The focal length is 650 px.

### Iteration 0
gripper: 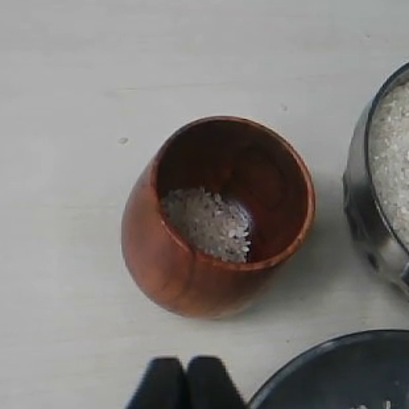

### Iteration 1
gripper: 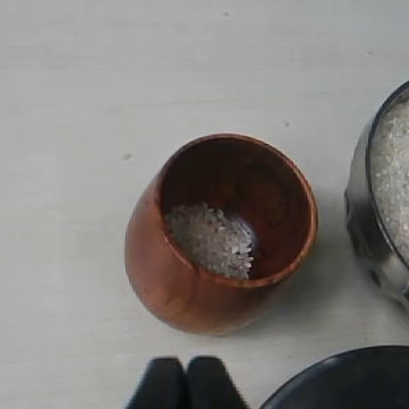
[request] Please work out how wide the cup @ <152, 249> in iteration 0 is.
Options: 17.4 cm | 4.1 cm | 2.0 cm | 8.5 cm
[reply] 8.5 cm
